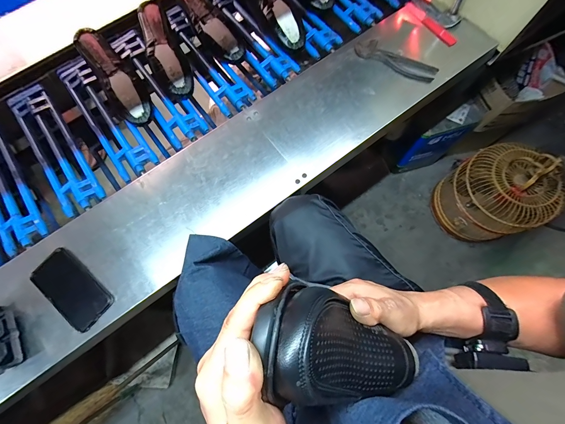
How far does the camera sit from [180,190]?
571 mm

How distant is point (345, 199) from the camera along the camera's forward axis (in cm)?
151.5

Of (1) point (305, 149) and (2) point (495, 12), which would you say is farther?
(2) point (495, 12)

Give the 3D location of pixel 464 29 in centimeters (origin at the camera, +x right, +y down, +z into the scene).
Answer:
(46.4, -46.5, 67.6)

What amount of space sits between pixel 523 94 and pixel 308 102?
1.310 m

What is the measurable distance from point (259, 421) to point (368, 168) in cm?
141.4

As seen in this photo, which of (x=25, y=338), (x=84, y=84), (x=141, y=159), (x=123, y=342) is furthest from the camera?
(x=123, y=342)

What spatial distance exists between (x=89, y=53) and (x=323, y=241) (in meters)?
0.708

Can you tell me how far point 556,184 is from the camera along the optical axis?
100.7cm

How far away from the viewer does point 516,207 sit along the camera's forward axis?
1049 mm

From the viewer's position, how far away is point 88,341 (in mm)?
492

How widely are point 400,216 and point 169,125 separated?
3.618 ft

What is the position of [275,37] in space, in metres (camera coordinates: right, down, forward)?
(-0.018, -0.464, 0.707)

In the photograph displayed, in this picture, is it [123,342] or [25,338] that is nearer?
[25,338]

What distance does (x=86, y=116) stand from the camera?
699 millimetres

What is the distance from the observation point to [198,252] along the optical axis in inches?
19.87

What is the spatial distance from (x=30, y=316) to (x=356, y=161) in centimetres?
136.4

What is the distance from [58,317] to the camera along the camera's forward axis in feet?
1.658

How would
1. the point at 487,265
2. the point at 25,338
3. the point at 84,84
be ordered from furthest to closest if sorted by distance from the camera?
the point at 487,265 → the point at 84,84 → the point at 25,338

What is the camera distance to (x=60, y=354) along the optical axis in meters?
0.490

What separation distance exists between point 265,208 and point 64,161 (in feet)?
1.715

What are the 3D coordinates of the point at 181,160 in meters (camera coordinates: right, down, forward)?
(-0.221, -0.112, 0.581)

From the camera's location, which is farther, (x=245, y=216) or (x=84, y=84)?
(x=84, y=84)
